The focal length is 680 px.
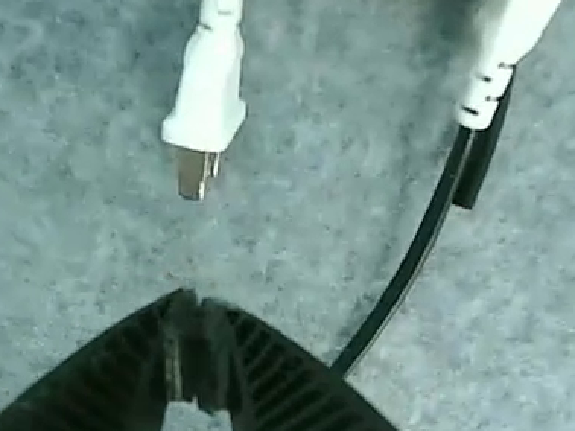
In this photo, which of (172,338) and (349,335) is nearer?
(172,338)

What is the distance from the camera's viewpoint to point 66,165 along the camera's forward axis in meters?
0.164

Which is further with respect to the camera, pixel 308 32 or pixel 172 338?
pixel 308 32

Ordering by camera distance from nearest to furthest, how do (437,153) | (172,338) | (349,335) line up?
(172,338), (437,153), (349,335)

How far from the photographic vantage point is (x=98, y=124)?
0.160m

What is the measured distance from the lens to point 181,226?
17.2cm

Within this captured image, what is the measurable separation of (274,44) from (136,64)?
32mm

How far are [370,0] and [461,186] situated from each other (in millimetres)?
46

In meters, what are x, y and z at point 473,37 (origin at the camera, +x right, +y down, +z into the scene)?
(0.041, -0.040, 0.153)

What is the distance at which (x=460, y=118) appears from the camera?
0.479ft

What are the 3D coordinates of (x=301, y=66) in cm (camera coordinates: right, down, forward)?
(0.3, -3.4, 15.5)

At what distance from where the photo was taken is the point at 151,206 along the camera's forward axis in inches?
6.67

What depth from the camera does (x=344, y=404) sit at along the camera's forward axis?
0.101m

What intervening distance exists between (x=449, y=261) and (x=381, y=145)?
37 millimetres

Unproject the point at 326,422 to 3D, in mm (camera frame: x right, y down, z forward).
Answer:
(5, 29, 98)

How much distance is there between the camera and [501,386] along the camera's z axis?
198 millimetres

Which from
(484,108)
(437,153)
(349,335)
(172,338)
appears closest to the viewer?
(172,338)

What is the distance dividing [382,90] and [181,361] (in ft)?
0.266

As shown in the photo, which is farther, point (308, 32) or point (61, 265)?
point (61, 265)

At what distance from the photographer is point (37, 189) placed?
6.56 inches

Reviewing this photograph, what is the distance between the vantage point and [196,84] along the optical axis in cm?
13.9

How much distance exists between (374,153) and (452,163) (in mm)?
20

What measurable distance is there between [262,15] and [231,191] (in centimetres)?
4.3
